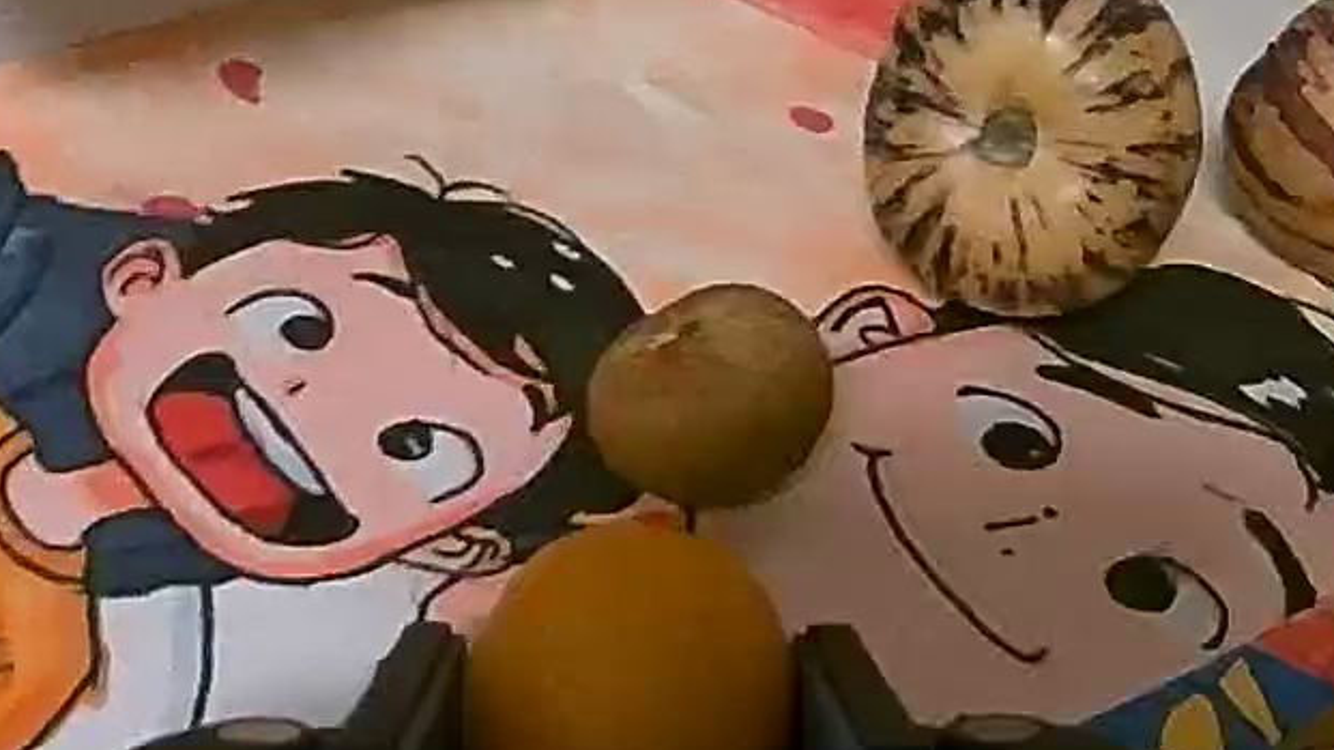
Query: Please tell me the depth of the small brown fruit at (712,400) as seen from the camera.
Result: 18.8 cm.
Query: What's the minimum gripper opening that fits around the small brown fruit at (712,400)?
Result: 2.9 cm.
